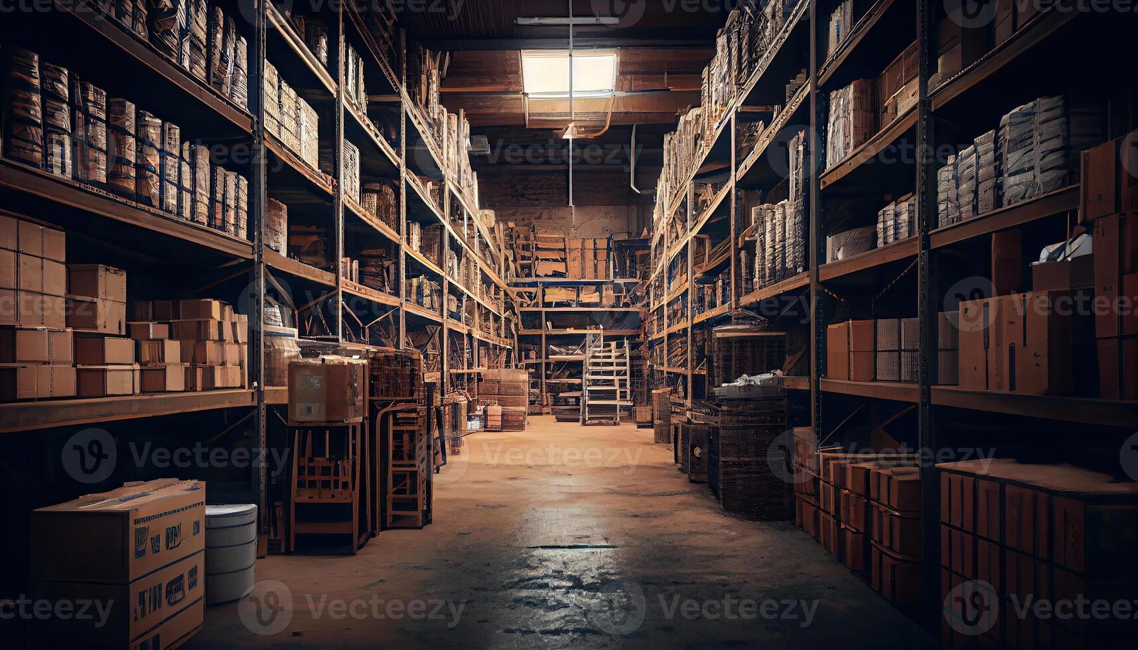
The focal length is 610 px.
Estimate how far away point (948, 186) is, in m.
2.998
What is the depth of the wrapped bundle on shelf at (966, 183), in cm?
285.5
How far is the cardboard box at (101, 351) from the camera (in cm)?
260.5
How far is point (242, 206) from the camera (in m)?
3.875
